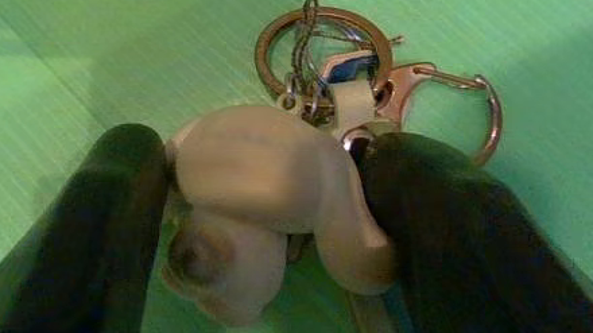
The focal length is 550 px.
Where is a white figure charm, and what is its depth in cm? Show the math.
Location: (260, 177)
Edge pixels: (177, 230), (360, 187)
Apparent size = √((360 - 177)² + (230 - 187)²) = 188 px
True size ≈ 3.2 cm
Depth = focal length · true size / apparent size = 550 · 3.2 / 188 = 9.4 cm
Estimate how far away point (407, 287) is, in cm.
8.2
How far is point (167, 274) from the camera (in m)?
0.10
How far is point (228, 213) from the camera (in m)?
0.09
